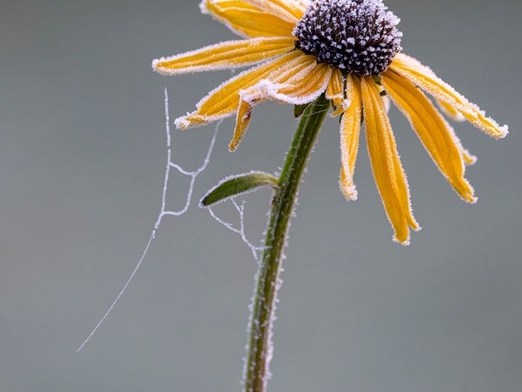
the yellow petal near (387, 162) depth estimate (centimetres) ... 16.8
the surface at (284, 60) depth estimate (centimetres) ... 17.7
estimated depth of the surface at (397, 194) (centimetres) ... 16.7
